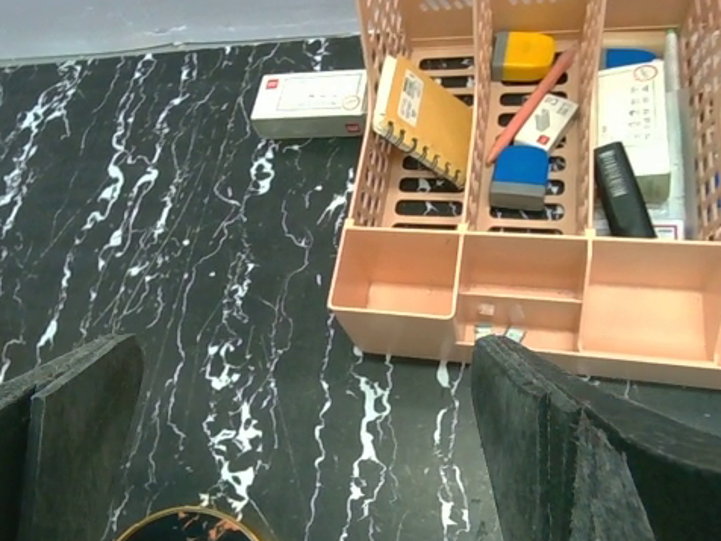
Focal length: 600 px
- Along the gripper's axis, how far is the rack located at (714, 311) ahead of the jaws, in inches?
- 5.3in
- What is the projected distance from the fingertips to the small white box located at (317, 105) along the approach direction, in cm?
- 39.2cm
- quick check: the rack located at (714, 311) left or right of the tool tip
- Right
